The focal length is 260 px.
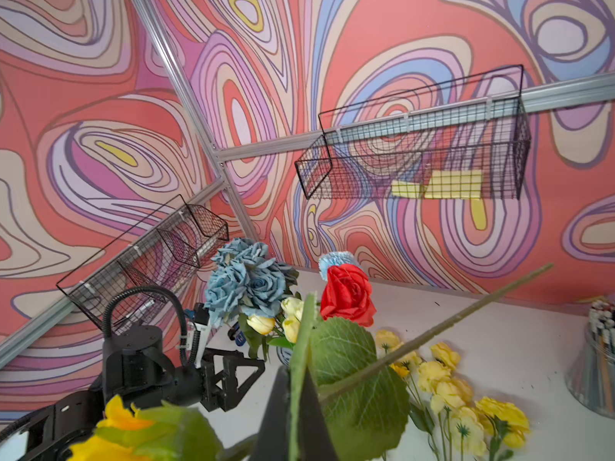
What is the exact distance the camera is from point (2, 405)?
498mm

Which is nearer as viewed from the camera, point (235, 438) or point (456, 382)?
point (456, 382)

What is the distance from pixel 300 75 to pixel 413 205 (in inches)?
16.19

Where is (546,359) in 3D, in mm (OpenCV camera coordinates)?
(487, 246, 548)

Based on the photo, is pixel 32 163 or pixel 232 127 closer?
pixel 32 163

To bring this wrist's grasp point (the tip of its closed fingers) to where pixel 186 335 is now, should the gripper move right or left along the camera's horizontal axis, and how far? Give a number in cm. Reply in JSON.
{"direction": "left", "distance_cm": 19.2}

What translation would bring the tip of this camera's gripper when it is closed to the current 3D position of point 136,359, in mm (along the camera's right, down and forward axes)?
(-224, 108, 237)

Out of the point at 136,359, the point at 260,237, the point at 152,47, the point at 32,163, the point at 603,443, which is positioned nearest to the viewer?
the point at 136,359

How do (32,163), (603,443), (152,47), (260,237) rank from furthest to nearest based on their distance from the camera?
(260,237), (152,47), (32,163), (603,443)

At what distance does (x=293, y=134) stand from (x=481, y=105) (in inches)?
17.02

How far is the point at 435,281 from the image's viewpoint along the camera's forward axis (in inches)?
30.18

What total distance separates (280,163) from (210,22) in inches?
14.54

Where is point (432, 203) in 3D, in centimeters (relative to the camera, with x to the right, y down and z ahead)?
(30.7, -6.3, 64.8)

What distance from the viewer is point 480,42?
0.456 metres

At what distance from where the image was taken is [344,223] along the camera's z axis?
80.9 cm

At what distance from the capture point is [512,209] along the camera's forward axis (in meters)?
0.576

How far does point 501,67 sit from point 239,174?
0.721m

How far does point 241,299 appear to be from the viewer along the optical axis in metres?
0.390

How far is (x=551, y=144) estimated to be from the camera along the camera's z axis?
1.595 ft

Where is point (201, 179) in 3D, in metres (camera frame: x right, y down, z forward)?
(-0.353, -0.158, 0.844)

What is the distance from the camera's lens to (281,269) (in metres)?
0.452

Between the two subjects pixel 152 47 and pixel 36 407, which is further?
pixel 152 47

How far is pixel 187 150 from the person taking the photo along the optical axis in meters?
0.798

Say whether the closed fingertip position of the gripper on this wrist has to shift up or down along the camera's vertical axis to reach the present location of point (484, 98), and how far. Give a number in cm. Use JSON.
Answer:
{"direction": "up", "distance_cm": 26.7}

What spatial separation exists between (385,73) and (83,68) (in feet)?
2.248

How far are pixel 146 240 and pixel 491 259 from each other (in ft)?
2.924

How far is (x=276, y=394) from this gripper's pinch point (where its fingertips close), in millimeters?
20
